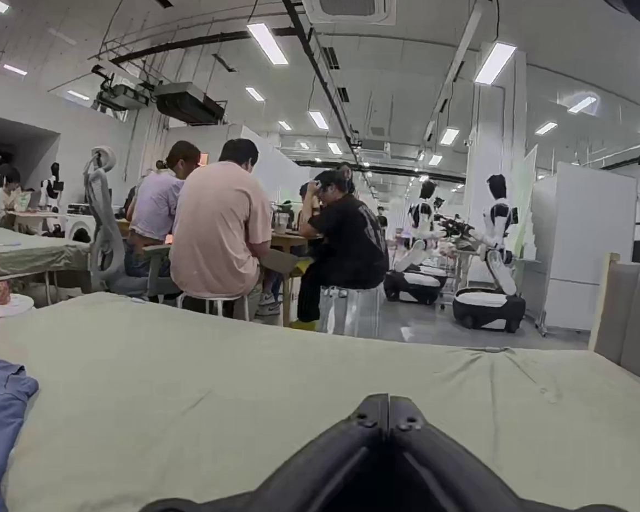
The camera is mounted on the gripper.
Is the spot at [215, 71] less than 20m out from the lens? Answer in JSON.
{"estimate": true}
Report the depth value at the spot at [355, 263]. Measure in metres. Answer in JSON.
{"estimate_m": 2.0}
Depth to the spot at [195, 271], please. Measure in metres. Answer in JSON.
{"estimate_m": 1.4}
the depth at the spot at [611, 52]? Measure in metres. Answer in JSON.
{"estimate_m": 3.0}
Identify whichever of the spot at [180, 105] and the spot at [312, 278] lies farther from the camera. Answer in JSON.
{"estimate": "spot at [180, 105]"}
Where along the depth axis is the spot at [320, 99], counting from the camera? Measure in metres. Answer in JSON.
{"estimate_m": 7.2}
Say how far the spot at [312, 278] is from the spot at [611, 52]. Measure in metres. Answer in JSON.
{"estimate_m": 6.5}
